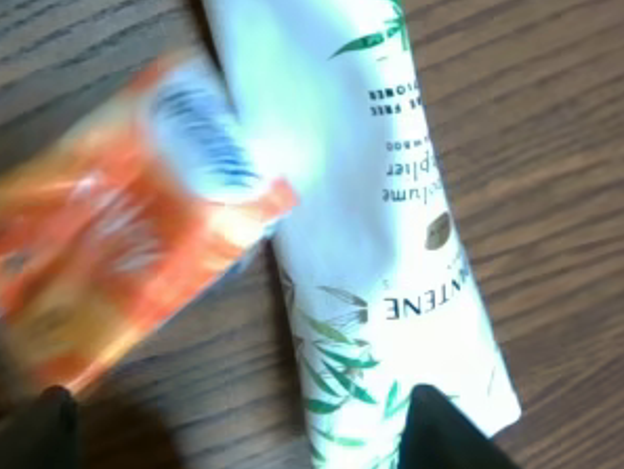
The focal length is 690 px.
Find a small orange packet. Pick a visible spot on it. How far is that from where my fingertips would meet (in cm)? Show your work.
Where the fingertips would meet: at (221, 424), depth: about 9.5 cm
Small orange packet: at (101, 234), depth: about 16.1 cm
Forward = object depth - fingertip depth = 16.1 - 9.5 = 6.6 cm
Right of the fingertips: about -2.9 cm
Down from the fingertips: about -2.2 cm
Distance = sqrt(forward^2 + right^2 + down^2) = sqrt(6.6^2 + (-2.9)^2 + (-2.2)^2) = 7.5 cm
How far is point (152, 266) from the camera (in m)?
0.160
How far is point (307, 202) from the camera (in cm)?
17.1
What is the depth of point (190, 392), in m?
0.203
